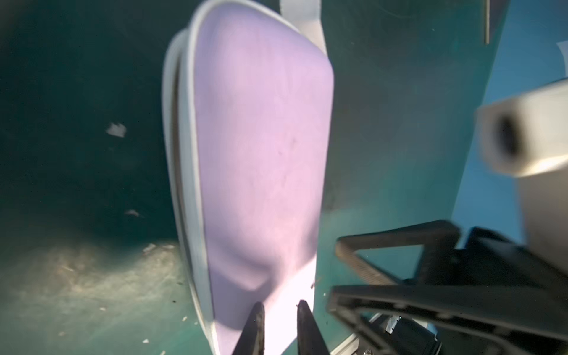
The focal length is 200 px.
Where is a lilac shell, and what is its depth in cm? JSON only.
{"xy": [261, 138], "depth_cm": 8.1}
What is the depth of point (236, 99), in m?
0.070
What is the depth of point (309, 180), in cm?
11.1
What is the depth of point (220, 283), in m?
0.085
